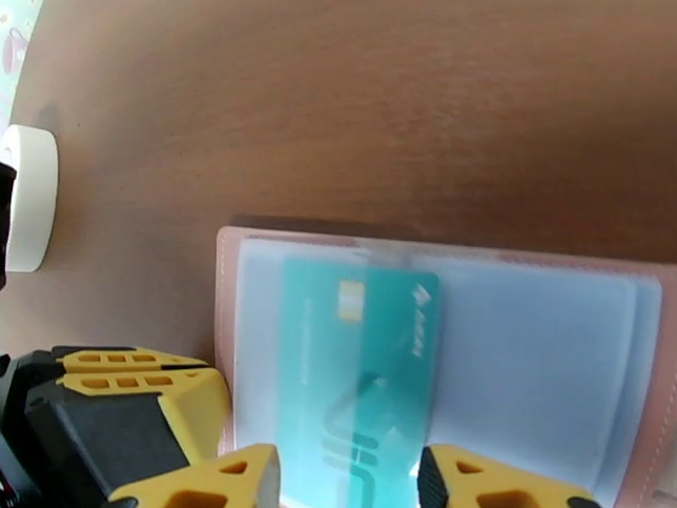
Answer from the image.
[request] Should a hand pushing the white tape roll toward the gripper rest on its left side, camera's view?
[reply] yes
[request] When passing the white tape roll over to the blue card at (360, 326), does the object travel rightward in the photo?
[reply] yes
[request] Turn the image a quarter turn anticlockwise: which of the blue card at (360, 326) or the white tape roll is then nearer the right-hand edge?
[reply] the blue card
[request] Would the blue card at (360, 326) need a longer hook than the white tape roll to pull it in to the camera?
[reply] no
